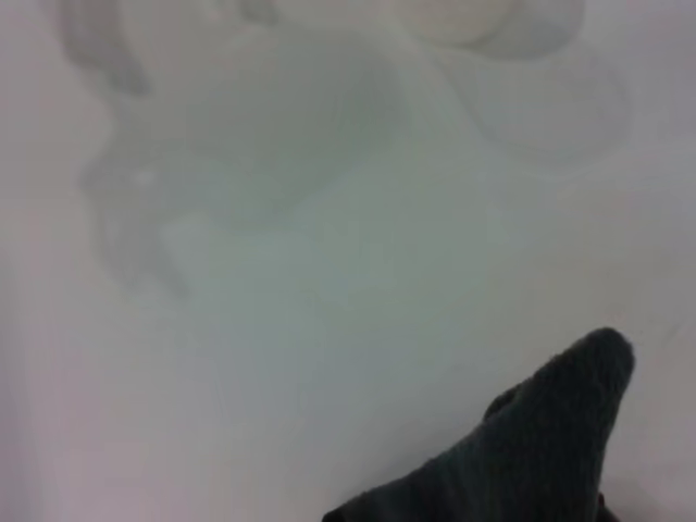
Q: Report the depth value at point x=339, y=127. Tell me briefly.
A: Its depth is about 27.0cm.
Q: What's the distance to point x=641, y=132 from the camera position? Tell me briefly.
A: I'd say 27.2cm.
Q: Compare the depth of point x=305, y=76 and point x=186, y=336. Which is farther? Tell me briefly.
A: Probably point x=305, y=76.
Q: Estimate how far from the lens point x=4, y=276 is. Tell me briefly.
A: About 24.6cm from the camera.
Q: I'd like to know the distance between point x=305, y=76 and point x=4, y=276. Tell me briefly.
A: It comes to 14.2cm.
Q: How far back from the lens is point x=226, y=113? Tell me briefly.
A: About 27.4cm from the camera.
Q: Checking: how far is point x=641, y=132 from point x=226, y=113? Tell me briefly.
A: About 17.0cm.
